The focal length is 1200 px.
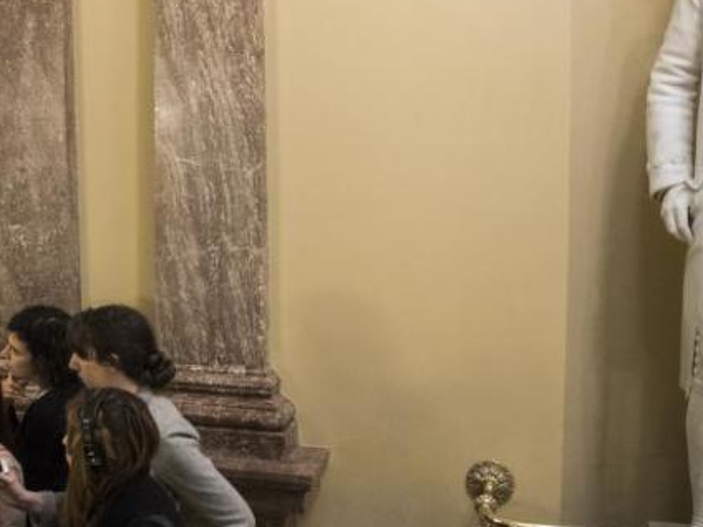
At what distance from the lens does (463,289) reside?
158 inches

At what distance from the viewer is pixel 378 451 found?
4133mm

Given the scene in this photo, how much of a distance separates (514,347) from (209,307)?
3.32 feet

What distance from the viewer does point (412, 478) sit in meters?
4.12

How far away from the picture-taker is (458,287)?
4009mm

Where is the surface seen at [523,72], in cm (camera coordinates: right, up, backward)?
(54, 61, -391)

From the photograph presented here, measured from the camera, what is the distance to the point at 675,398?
445 cm

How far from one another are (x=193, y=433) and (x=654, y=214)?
6.98 ft

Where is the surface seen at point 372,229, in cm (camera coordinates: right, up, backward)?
(7, 11, -404)

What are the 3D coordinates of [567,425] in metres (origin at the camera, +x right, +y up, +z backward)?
(0.71, -0.53, -4.08)

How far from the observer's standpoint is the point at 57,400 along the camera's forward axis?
3.32 m

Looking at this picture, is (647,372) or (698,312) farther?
(647,372)

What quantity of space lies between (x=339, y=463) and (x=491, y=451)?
516mm

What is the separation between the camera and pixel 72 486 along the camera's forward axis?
2.42 m

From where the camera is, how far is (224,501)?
287 cm

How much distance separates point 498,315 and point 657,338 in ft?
2.47

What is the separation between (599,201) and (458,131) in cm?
65

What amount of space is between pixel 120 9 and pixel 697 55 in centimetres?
189

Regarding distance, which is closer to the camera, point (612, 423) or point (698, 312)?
point (698, 312)

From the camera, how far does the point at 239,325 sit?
404cm
